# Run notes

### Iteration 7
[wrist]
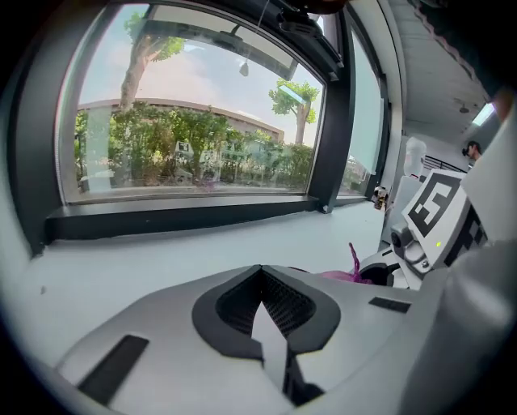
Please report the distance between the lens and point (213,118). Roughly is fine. Approximately 26 cm
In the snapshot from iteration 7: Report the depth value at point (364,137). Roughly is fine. Approximately 83 cm
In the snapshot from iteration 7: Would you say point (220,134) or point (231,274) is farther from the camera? Point (220,134)

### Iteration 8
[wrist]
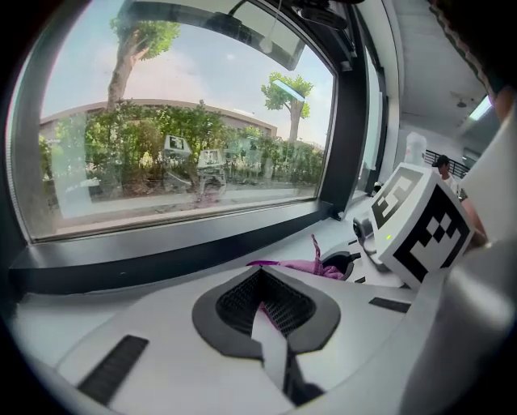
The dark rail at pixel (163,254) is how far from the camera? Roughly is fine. Approximately 13 cm
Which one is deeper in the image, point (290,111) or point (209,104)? Point (290,111)
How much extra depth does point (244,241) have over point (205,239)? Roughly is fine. Approximately 4 cm

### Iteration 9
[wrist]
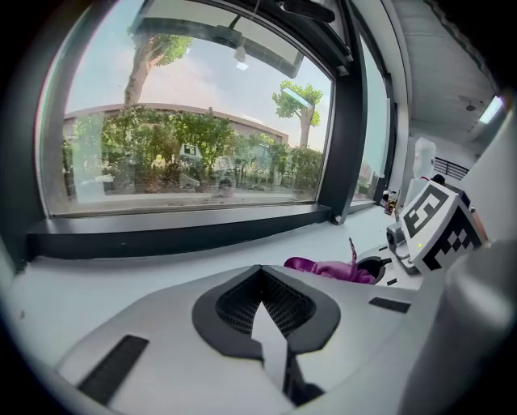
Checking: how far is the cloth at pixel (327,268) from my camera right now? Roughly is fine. Approximately 14 cm
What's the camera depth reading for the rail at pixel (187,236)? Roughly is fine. Approximately 19 cm
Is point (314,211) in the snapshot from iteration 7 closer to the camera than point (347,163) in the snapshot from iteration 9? Nope
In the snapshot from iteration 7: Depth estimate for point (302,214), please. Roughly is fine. Approximately 45 cm
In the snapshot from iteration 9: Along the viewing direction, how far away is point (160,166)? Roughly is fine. Approximately 20 cm
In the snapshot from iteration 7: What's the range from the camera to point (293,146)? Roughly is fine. Approximately 44 cm
